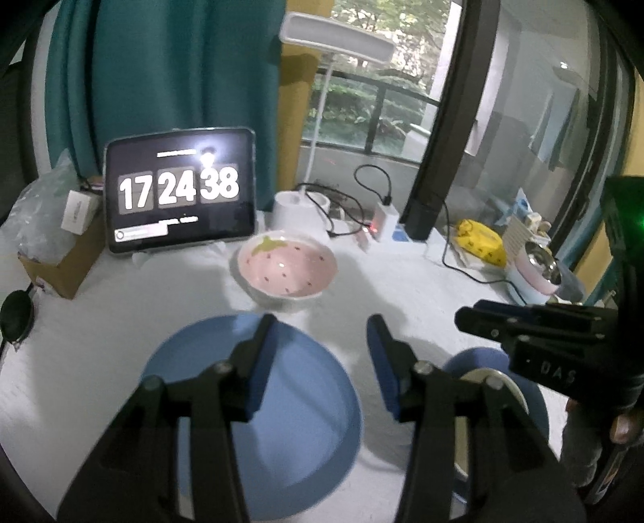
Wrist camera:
[request] Which one is closer up, pixel (410,124) or pixel (333,391)?
[reply] pixel (333,391)
[request] Quick one: pixel (403,272) or pixel (411,130), which is farther out from the camera?
[reply] pixel (411,130)
[request] Pixel (395,171) or pixel (287,150), farther from camera?
[reply] pixel (395,171)
[request] Need depth of pixel (172,207) from the camera. (Unit: millimeters) Digits only.
[reply] 312
[request] Can you measure pixel (395,171) to pixel (411,130), in millimeters? Digits only.
[reply] 117
